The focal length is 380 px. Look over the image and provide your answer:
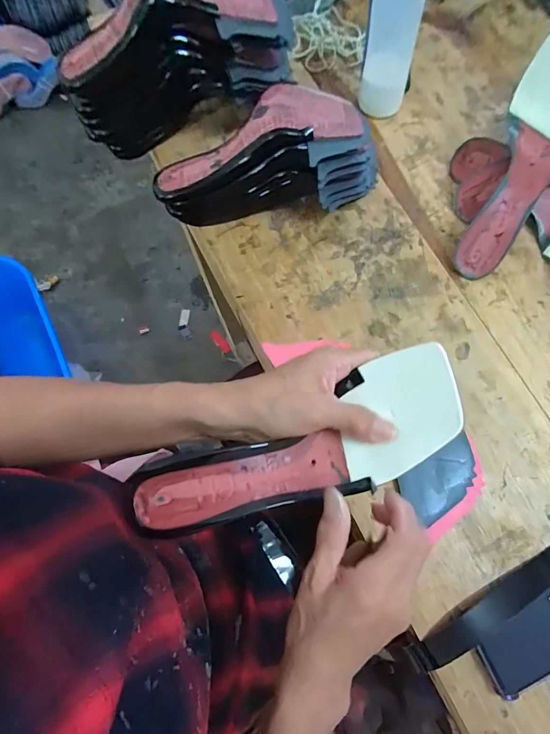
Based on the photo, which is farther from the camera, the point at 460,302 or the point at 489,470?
the point at 460,302

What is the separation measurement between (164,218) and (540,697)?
1.423 m

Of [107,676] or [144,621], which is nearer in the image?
[107,676]

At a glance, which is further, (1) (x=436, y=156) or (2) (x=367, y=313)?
(1) (x=436, y=156)

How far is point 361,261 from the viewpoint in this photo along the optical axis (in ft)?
1.514

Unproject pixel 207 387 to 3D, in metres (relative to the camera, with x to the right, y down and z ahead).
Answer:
(-0.047, 0.019, 0.282)

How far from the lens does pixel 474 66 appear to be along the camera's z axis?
1.856 feet

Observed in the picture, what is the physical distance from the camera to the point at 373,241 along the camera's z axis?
47.1cm

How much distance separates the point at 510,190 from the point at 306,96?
24.4 centimetres

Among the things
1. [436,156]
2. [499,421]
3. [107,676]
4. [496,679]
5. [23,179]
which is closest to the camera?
[107,676]

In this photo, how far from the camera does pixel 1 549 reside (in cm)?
17.8

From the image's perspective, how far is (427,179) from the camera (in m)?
0.502

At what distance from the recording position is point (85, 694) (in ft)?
0.506

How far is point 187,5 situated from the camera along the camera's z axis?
41.6cm

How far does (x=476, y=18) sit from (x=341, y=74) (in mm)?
237

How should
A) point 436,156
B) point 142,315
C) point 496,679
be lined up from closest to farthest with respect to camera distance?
1. point 496,679
2. point 436,156
3. point 142,315

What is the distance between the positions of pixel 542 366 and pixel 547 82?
292mm

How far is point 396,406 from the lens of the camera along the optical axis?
0.265m

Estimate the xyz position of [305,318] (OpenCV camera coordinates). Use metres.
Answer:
(0.039, -0.051, 0.443)

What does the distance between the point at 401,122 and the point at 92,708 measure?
0.655 metres

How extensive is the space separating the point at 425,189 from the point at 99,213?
3.930 ft

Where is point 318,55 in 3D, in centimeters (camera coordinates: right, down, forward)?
(6.7, -41.9, 58.1)

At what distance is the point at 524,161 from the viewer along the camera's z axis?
0.429m
